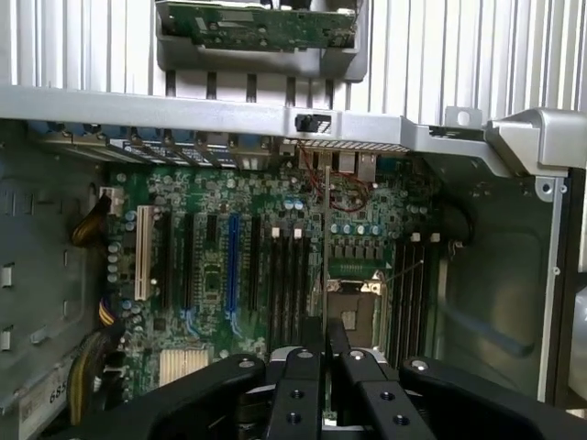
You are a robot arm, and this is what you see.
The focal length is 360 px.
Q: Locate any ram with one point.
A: column 304, row 275
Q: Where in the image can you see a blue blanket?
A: I'd need a view that shows the blue blanket, and this one doesn't.
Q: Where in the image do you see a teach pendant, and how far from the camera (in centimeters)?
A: I don't see the teach pendant anywhere in the frame.
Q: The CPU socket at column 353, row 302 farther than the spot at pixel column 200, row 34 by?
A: It's 4.8 cm deeper.
